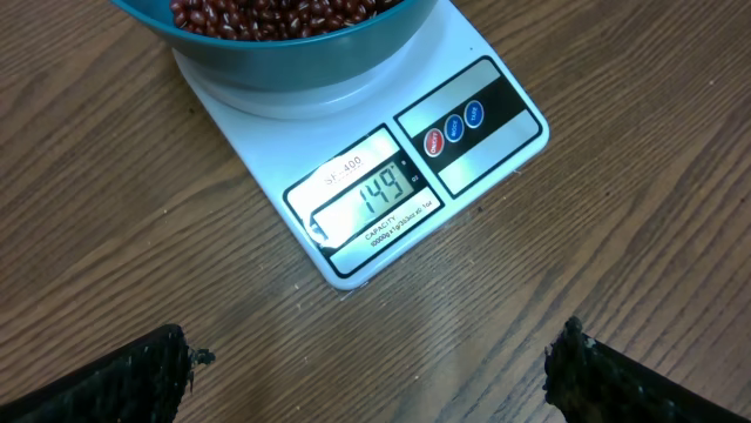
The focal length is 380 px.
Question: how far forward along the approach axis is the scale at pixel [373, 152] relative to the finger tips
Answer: In the gripper's forward direction, the gap from the tips to the scale at pixel [373, 152] measures 12.8 centimeters.

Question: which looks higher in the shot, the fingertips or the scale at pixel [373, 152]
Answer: In the shot, the scale at pixel [373, 152] appears higher than the fingertips.

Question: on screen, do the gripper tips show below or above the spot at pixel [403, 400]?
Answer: The gripper tips appear above the spot at pixel [403, 400] in the shot.

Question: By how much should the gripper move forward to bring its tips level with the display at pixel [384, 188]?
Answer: The axial distance from the jaws to the display at pixel [384, 188] is 11.8 centimeters.

